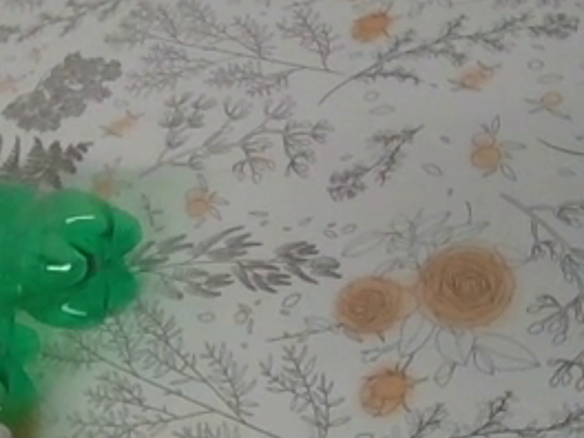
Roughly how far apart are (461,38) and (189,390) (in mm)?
219

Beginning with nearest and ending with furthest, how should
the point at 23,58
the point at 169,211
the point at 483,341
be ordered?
the point at 483,341
the point at 169,211
the point at 23,58

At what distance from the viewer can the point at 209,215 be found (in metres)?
0.424

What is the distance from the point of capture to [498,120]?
0.407 meters

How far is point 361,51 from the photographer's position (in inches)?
17.86

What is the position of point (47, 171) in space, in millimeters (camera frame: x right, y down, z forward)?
(-134, -26, 469)

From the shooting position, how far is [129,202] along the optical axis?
1.449 ft

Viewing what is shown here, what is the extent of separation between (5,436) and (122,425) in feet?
0.161

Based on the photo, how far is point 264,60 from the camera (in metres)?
0.470

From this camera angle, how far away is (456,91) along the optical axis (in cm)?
42.4

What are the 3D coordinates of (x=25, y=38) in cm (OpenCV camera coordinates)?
(-16.9, -11.4, 53.7)

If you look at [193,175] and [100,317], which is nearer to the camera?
[100,317]

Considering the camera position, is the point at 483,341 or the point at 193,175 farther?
the point at 193,175

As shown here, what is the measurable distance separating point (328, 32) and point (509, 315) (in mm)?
191

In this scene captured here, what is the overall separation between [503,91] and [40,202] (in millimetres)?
221

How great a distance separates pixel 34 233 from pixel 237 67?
15.7 cm

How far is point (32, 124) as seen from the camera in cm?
49.4

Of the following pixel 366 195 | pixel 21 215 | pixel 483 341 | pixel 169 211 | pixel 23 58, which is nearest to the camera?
pixel 483 341

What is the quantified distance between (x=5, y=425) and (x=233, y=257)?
0.405ft

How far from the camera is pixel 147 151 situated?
18.00 inches

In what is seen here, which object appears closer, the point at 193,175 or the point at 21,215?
the point at 21,215

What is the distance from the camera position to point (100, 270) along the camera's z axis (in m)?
0.375

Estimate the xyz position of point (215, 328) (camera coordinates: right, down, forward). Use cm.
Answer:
(-3.4, 4.8, 38.9)
